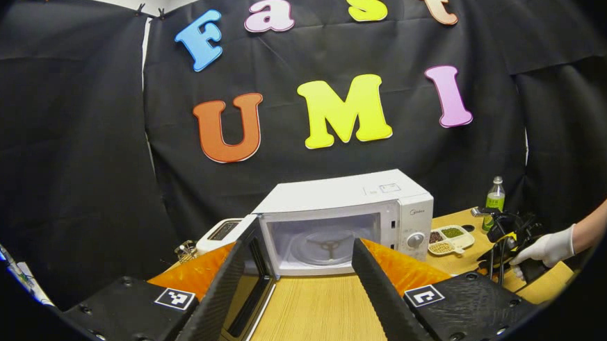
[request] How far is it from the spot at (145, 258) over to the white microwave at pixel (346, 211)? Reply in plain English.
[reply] The vector from the spot at (145, 258) to the white microwave at pixel (346, 211) has a length of 90.5 centimeters.
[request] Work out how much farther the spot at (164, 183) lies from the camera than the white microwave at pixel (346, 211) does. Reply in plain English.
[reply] The extra depth of the spot at (164, 183) over the white microwave at pixel (346, 211) is 41.6 centimeters.
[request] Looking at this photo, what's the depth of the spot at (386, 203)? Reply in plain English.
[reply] The spot at (386, 203) has a depth from the camera of 42.5 centimeters.
